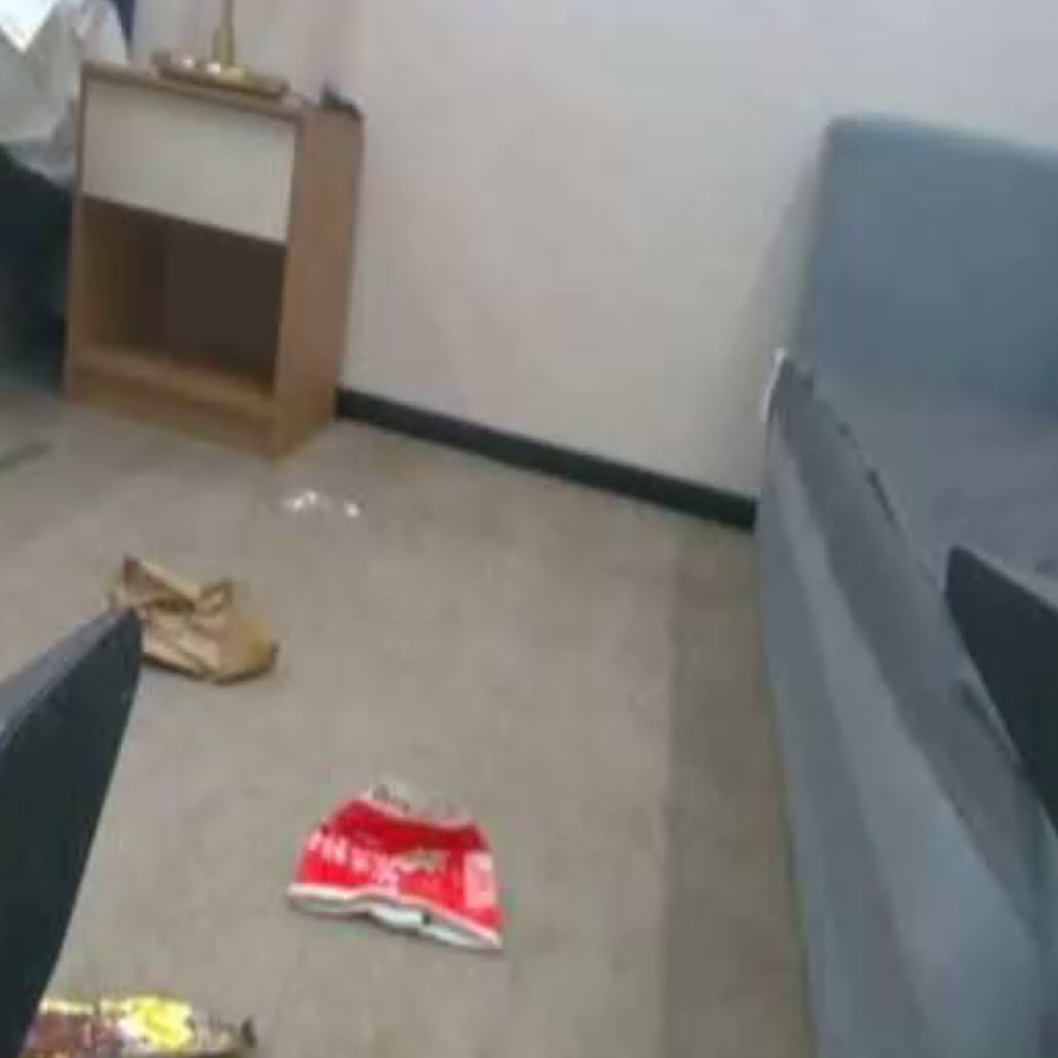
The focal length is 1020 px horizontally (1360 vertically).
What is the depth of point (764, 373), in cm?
183.3
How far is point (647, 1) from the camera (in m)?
1.771
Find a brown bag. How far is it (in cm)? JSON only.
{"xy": [202, 635], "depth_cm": 105.9}
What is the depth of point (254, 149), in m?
1.610
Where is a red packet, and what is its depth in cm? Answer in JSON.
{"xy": [402, 861], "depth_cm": 82.0}
